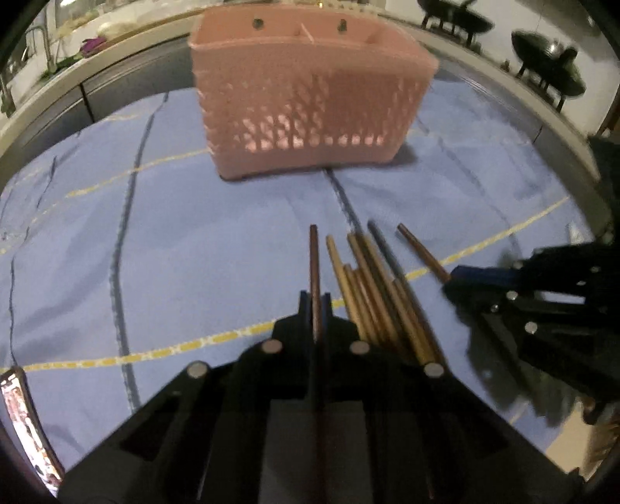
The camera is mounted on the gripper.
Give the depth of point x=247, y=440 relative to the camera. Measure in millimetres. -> Around 44 millimetres.
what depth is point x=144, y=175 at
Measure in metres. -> 0.159 metres, roughly.
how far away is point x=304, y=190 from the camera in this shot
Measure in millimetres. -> It's 170 millimetres away.
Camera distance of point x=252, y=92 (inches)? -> 4.2 inches.
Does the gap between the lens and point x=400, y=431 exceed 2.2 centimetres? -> Yep.
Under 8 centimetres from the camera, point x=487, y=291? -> Nope.
